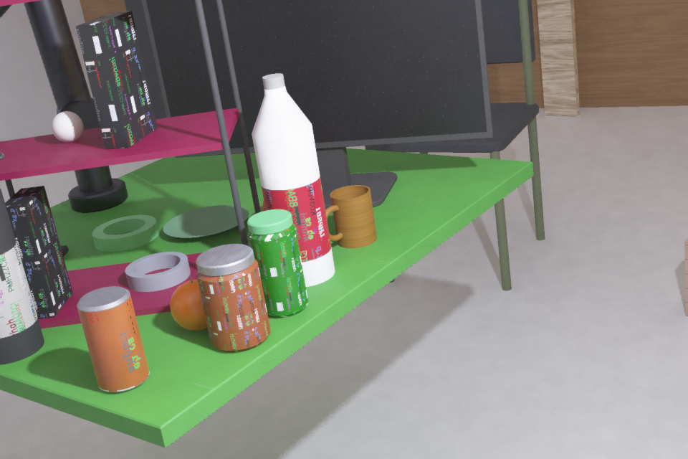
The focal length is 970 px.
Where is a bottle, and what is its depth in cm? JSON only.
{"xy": [293, 176], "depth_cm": 138.0}
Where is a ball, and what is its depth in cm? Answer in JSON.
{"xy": [67, 126], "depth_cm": 143.6}
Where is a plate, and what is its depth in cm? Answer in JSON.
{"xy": [203, 222], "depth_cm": 176.1}
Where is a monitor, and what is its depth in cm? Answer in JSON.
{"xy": [334, 72], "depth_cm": 172.2}
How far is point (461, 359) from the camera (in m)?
2.53
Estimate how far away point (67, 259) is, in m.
1.69
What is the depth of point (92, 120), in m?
1.87
